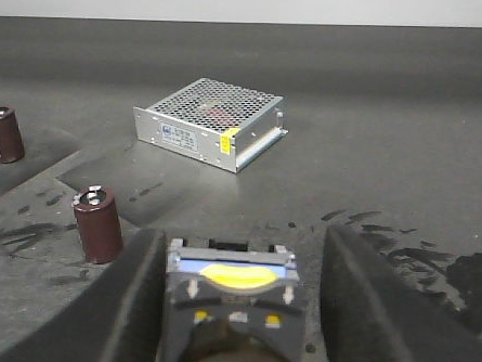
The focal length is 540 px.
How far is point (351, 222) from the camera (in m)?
0.439
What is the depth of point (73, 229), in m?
0.445
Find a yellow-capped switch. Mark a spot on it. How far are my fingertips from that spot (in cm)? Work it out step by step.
Where the fingertips would meet: at (244, 267), depth ≈ 12.0 cm
Yellow-capped switch: at (232, 294), depth ≈ 9.9 cm
Forward = object depth - fingertip depth = 9.9 - 12.0 = -2.1 cm
Right of the fingertips ≈ -0.2 cm
Down from the fingertips ≈ 0.0 cm
Distance = sqrt(forward^2 + right^2 + down^2) = sqrt((-2.1)^2 + (-0.2)^2 + 0.0^2) = 2.1 cm
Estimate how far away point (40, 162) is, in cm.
53.9
